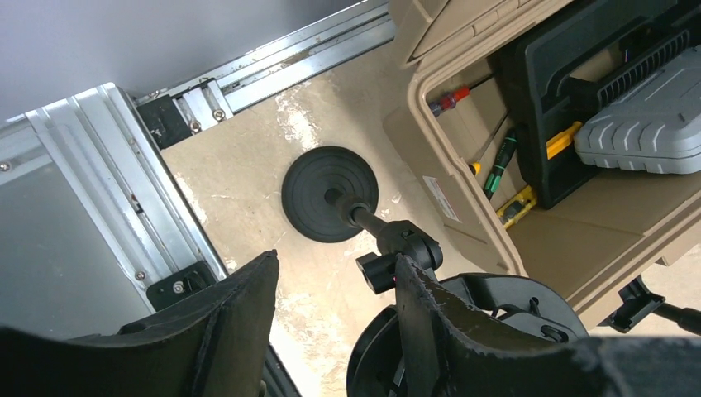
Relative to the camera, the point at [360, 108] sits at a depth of 0.408 meters.
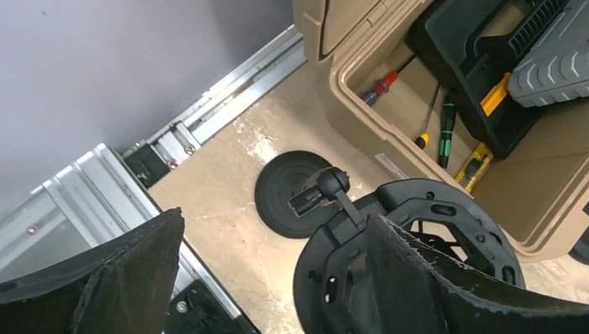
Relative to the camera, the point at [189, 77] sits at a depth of 0.436 meters.
